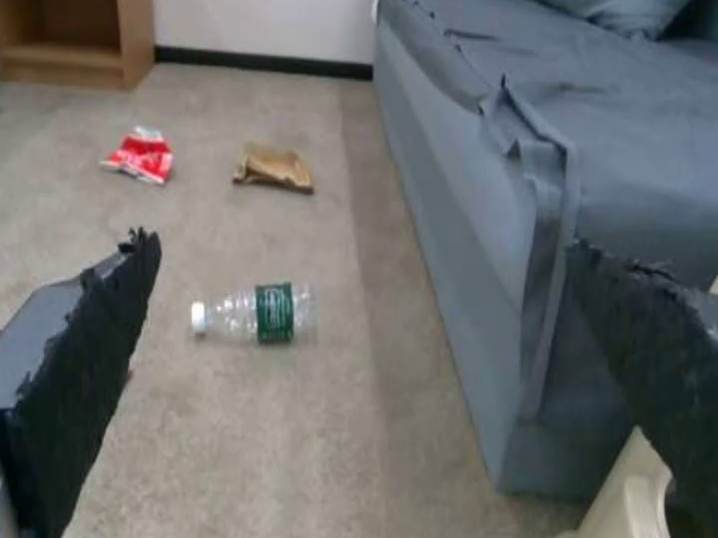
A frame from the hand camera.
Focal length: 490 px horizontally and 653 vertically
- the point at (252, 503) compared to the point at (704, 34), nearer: The point at (252, 503).
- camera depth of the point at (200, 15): 171.9 cm.
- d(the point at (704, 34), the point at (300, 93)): 110.6 cm.
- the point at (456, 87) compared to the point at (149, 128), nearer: The point at (456, 87).
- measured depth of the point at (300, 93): 165.7 cm.
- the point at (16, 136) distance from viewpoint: 113.2 cm.
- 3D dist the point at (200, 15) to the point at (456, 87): 136.4 cm.
